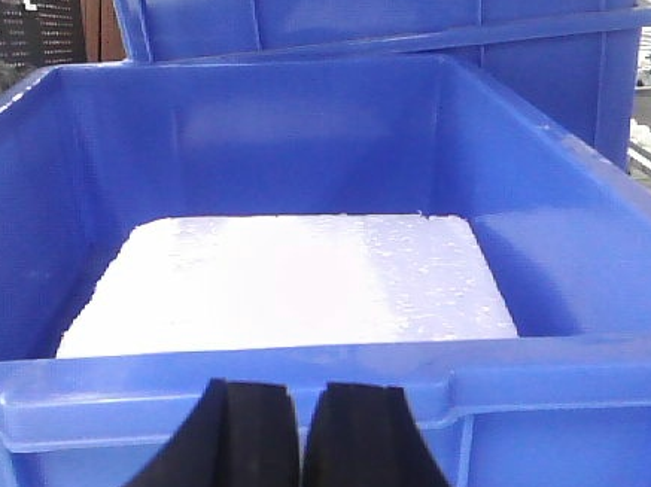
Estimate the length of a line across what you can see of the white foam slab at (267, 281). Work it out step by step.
True size ≈ 24.2 cm
Edges: (94, 289), (490, 271)
Size in pixels = √((490 - 94)² + (289 - 271)²) = 396 px
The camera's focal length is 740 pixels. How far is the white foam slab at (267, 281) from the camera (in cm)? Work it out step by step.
Depth = focal length · true size / size in pixels = 740 · 24.2 / 396 = 45.2 cm
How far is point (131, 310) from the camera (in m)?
0.426
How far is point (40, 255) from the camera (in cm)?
52.1
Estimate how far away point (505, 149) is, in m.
0.456
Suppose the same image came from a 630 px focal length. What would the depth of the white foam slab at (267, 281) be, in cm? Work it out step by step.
Depth = focal length · true size / size in pixels = 630 · 24.2 / 396 = 38.5 cm
